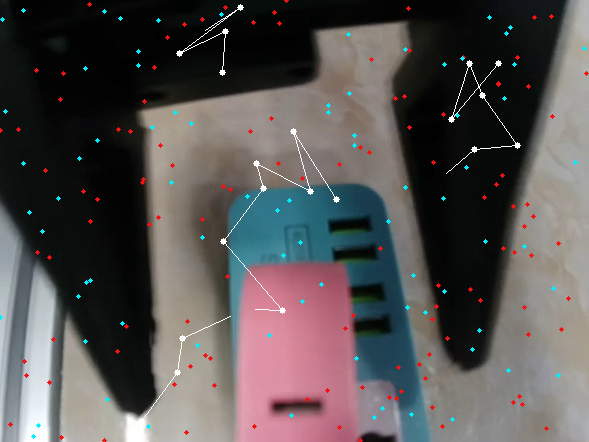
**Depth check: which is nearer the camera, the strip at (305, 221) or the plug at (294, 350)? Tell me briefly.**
That's the plug.

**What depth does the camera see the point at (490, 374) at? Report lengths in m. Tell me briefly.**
It's roughly 0.146 m from the lens.

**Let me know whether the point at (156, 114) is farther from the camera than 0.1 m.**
yep

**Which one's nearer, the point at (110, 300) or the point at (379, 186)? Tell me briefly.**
The point at (110, 300) is in front.

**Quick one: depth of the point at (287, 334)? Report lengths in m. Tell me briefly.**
It's 0.067 m away.

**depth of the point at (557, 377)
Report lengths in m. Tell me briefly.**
Maybe 0.145 m.

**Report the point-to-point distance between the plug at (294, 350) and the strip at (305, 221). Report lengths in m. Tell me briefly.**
About 0.076 m.

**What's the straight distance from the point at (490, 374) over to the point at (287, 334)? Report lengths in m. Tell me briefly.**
Approximately 0.110 m.

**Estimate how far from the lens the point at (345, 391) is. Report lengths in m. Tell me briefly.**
That's 0.063 m.

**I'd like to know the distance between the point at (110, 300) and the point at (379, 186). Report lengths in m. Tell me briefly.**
That's roughly 0.123 m.

